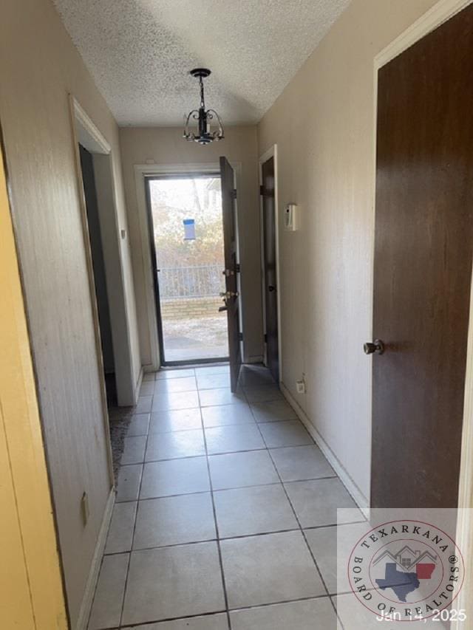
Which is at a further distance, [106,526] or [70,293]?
[106,526]

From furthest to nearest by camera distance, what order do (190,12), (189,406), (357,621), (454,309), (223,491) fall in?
(189,406) > (223,491) > (190,12) > (357,621) > (454,309)

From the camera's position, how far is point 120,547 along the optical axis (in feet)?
6.45

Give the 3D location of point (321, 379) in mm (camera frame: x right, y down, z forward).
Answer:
(541, 416, 2666)

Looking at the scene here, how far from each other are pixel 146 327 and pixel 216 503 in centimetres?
240

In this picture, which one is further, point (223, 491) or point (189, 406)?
point (189, 406)

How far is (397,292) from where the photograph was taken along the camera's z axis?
5.19 ft

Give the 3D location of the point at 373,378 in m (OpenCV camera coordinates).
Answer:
(0.61, 0.28, 1.86)

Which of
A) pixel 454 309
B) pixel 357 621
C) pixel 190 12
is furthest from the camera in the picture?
pixel 190 12

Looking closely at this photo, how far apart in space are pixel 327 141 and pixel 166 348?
309 cm

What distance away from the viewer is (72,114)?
6.40ft

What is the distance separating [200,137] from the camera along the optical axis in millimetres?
2904

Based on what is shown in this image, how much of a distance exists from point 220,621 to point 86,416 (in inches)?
38.6

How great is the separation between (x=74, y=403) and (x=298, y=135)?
2164mm

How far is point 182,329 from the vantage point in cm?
476

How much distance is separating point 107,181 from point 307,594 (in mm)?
2960

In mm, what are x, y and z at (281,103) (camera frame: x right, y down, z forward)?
(339, -1581, 3109)

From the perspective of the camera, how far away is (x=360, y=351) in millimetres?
2035

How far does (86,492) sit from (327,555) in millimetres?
1094

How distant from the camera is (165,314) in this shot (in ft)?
15.1

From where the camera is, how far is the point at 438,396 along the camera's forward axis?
4.53 feet

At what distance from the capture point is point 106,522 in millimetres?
2068

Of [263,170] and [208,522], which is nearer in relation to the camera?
[208,522]
